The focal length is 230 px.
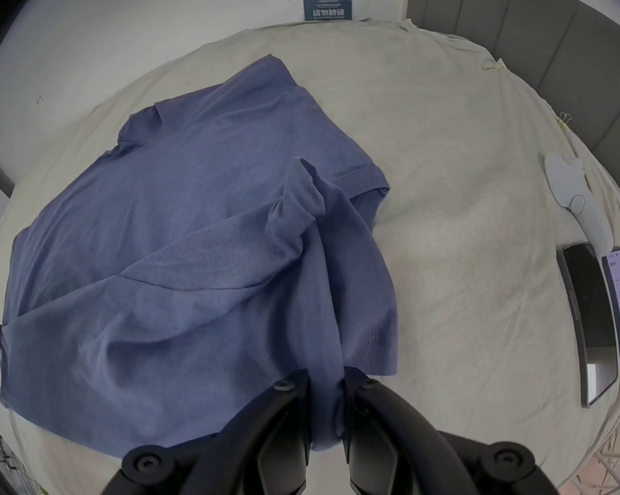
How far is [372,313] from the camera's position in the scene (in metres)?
0.118

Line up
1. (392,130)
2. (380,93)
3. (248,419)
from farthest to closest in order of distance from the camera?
(380,93) → (392,130) → (248,419)

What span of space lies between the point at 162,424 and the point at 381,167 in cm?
26.5

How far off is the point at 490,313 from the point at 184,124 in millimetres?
331

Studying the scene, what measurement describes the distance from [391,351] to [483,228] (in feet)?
0.377

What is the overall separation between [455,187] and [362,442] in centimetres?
17.9

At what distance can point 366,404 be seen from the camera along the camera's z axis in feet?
0.213

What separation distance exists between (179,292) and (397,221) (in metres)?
0.152

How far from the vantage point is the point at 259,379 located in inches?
4.76

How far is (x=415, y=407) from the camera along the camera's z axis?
3.93 inches

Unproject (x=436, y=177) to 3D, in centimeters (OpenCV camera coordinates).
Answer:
(9.8, -5.8, 16.0)

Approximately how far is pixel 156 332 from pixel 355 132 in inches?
8.83

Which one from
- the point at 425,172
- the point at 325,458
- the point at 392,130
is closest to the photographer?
the point at 325,458

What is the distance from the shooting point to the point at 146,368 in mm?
130

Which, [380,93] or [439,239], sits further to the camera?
[380,93]

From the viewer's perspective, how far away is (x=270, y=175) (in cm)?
16.8

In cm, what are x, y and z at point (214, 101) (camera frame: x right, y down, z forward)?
(-10.8, -16.5, 21.4)

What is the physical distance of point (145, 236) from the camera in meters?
0.163

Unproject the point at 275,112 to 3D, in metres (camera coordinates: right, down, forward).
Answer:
(-0.035, -0.132, 0.202)

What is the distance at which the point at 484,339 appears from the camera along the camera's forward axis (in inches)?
4.33

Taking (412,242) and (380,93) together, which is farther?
(380,93)

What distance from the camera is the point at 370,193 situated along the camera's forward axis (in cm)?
15.4

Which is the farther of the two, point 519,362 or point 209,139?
point 209,139
